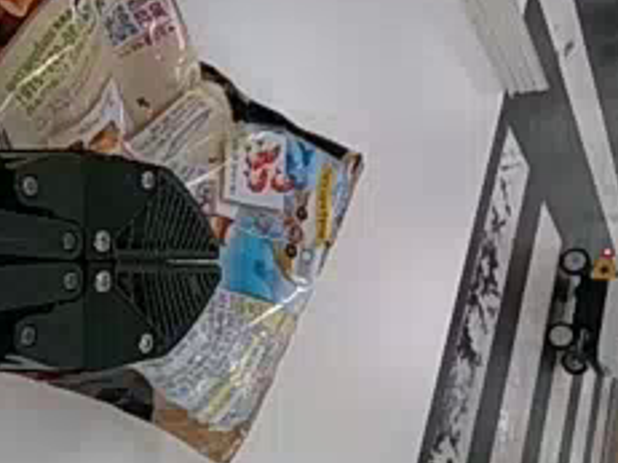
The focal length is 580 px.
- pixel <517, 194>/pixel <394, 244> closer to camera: pixel <394, 244>
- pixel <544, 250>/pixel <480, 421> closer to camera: pixel <480, 421>
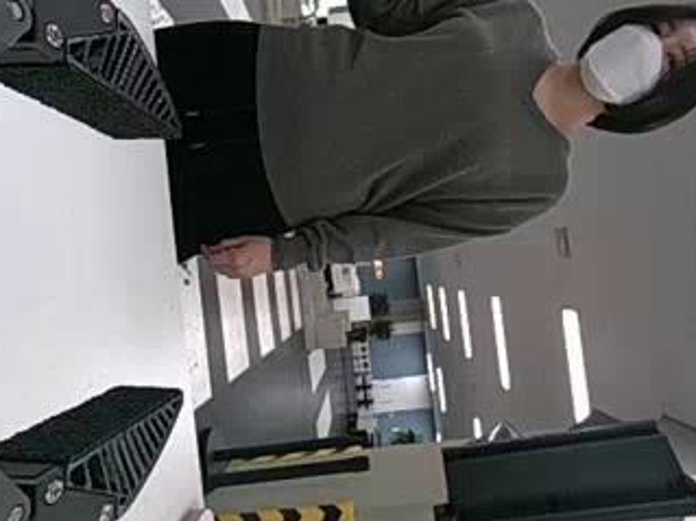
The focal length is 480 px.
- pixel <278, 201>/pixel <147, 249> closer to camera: pixel <147, 249>
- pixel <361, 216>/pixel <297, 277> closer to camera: pixel <361, 216>
